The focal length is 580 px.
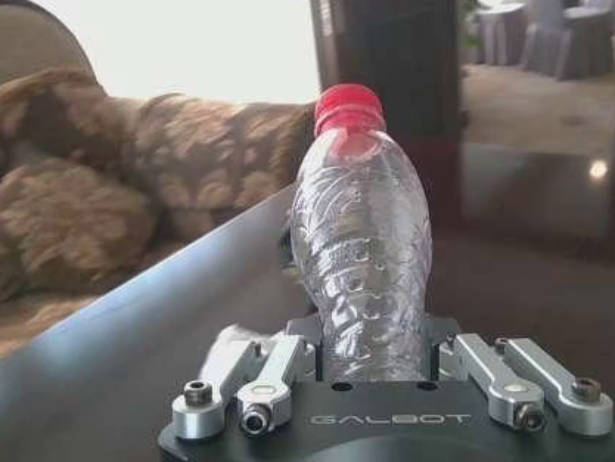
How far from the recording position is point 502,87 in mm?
4005

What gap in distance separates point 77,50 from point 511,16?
357.3 cm

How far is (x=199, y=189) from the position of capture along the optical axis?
1.506 m

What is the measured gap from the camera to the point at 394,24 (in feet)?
7.878

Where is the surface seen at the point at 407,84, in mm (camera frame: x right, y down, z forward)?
(451, -653, 2546)

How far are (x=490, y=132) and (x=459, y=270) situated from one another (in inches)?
113.70

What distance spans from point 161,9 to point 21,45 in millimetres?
510

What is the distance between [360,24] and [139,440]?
212.5 cm

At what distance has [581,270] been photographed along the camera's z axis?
1.701 ft

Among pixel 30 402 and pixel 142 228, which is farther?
pixel 142 228

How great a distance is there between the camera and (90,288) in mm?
1389

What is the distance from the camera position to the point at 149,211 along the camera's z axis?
155.3 centimetres

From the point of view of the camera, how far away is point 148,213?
5.069 ft

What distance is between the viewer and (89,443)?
412mm

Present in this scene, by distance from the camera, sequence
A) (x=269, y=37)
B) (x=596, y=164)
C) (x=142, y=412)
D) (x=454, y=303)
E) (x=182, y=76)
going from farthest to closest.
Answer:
1. (x=269, y=37)
2. (x=182, y=76)
3. (x=596, y=164)
4. (x=454, y=303)
5. (x=142, y=412)

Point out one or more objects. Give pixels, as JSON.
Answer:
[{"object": "bottle", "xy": [362, 242]}]

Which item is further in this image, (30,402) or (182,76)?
(182,76)

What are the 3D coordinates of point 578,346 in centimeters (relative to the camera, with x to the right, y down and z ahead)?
(20.6, 8.7, 43.2)
